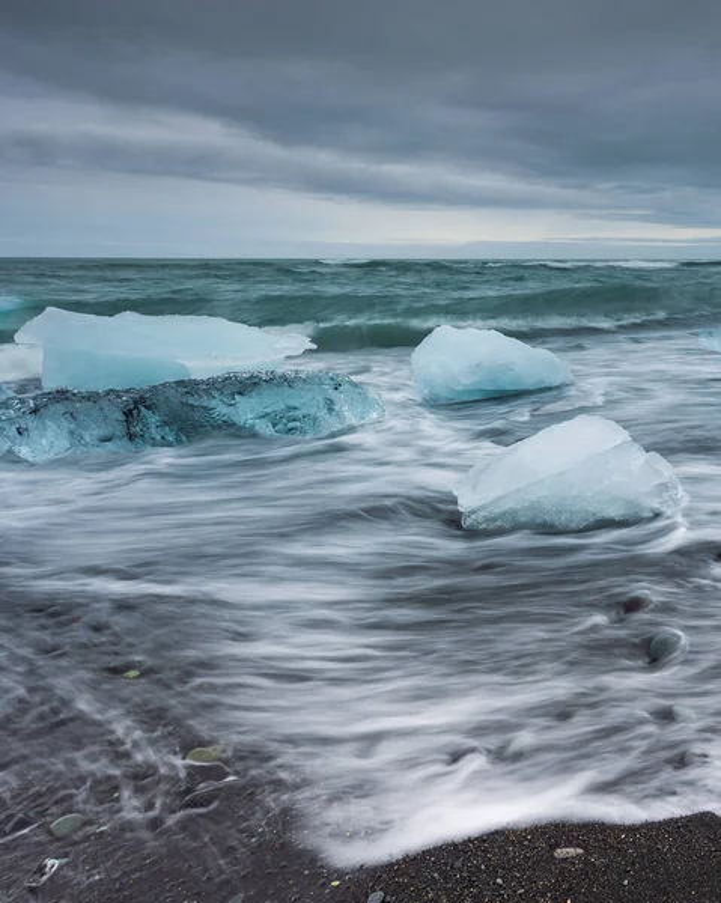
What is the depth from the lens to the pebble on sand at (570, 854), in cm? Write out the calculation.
Edge pixels: (553, 854), (584, 852)
True size parallel to the image plane ≈ 6.4 cm
Size in the image = √((584 - 553)² + (854 - 852)²) = 31 px
Focal length ≈ 780 px
Distance from the camera = focal length × true size / size in the image = 780 × 6.4 / 31 = 161.0 cm
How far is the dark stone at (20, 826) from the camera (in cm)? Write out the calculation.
Edge pixels: (0, 830), (36, 820)
True size parallel to the image plane ≈ 8.8 cm
Size in the image = √((36 - 0)² + (830 - 820)²) = 37 px
Distance from the camera = focal length × true size / size in the image = 780 × 8.8 / 37 = 185.5 cm
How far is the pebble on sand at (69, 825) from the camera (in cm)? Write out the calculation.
Edge pixels: (51, 833), (84, 817)
True size parallel to the image plane ≈ 8.5 cm
Size in the image = √((84 - 51)² + (833 - 817)²) = 37 px
Distance from the camera = focal length × true size / size in the image = 780 × 8.5 / 37 = 179.2 cm
